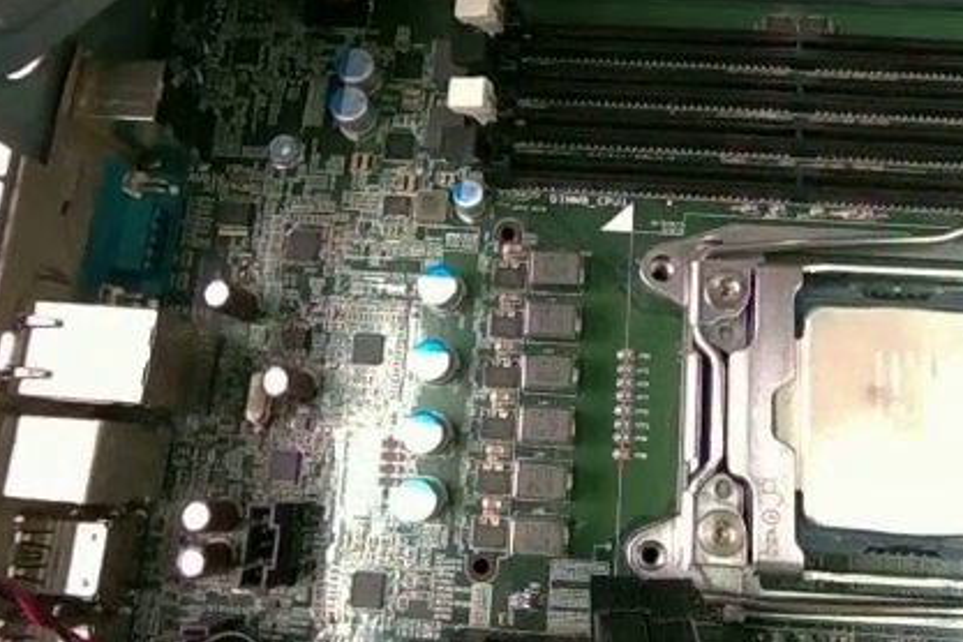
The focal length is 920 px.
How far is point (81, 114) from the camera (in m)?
0.173
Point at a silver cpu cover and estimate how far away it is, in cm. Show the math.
Position in the image: (906, 433)
Endpoints: (898, 622), (920, 237)
Size in pixels = √((920 - 898)² + (622 - 237)²) = 386 px
Physical size ≈ 7.4 cm
Distance from the camera = focal length · physical size / size in pixels = 920 · 7.4 / 386 = 17.6 cm
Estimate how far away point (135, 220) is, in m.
0.187
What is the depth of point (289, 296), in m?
0.190
